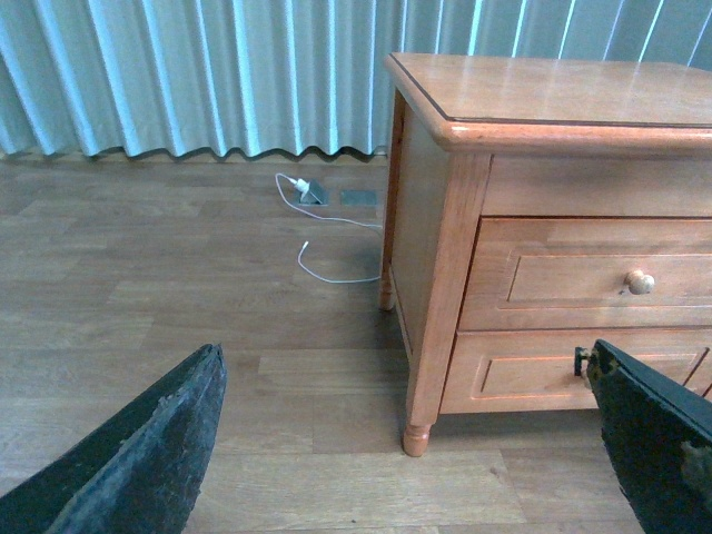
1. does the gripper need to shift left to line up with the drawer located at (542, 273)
No.
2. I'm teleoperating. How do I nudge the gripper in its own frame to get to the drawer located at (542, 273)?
Right 0.192 m / down 0.167 m / forward 0.332 m.
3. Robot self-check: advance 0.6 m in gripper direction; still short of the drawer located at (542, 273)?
No.
